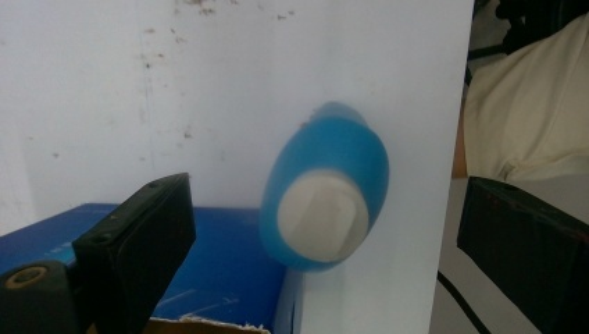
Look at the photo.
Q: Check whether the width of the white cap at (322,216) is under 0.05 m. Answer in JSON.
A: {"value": true}
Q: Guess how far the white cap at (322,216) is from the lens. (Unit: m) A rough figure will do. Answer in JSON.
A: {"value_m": 0.11}
